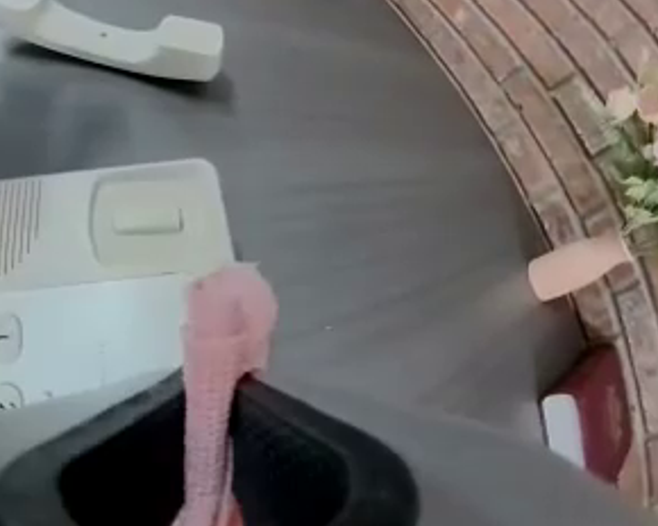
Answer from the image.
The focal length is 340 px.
> Guess how far the phone at (x=26, y=286) is from the lens. Use inches.
4.1 inches
> Tell me the distance between the phone at (x=26, y=286) and the pink cloth at (x=225, y=350). Use inches.
3.8 inches
> In this picture, how far from the camera is the pink cloth at (x=225, y=350) in inches?
3.6 inches
> Say the depth of the spot at pixel (x=80, y=28). Use inches.
7.1 inches
> the camera and the spot at pixel (x=41, y=236) more than 3 inches apart?
Yep
> Which is more close to camera, the spot at pixel (x=1, y=114) or the spot at pixel (x=298, y=456)?
The spot at pixel (x=298, y=456)
> Judging from the image, how far is the spot at pixel (x=436, y=105) from the spot at pixel (x=184, y=98) in inches?
16.0 inches
